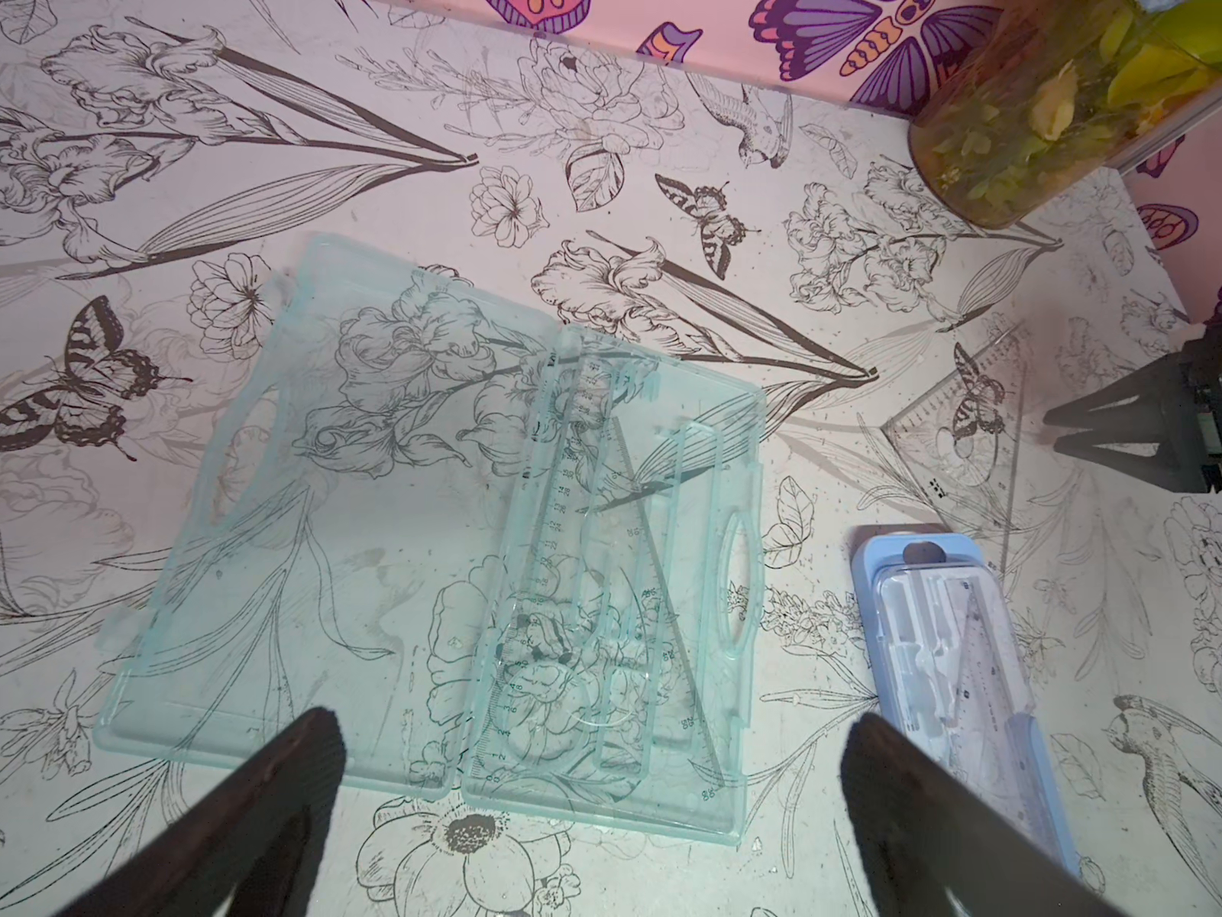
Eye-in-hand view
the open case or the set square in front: the open case
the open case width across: 32 centimetres
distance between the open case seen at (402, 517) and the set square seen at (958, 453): 41 centimetres
